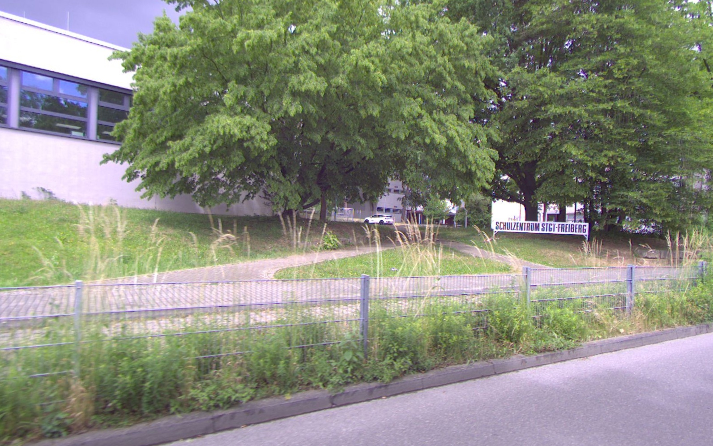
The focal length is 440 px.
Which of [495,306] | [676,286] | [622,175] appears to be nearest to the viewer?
[495,306]

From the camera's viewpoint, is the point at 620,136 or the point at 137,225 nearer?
the point at 137,225

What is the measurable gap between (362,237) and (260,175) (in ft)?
17.5

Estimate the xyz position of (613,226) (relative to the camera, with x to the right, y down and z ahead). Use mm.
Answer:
(12539, 169, 22216)

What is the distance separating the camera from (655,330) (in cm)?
670

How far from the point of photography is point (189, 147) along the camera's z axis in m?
12.4

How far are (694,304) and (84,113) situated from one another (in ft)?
75.7

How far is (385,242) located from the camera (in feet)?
56.9

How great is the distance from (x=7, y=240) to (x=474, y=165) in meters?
13.9

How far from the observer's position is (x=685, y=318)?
24.5ft

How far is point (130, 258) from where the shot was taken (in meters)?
10.9

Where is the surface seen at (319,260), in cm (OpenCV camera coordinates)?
(-102, 99, 1205)

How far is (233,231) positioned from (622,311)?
11.8 metres

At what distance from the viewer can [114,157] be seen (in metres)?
18.5

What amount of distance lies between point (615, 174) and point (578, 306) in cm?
1763

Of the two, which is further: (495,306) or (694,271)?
(694,271)

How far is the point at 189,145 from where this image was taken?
1244 centimetres

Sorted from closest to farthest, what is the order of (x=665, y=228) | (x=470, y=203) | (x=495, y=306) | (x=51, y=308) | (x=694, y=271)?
1. (x=495, y=306)
2. (x=51, y=308)
3. (x=694, y=271)
4. (x=665, y=228)
5. (x=470, y=203)

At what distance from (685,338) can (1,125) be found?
23.5 m

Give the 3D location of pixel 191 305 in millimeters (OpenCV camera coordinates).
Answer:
(-2701, 1286, 7041)

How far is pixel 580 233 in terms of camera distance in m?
21.5

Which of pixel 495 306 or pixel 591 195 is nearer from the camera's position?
pixel 495 306

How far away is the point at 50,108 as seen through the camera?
1931 cm
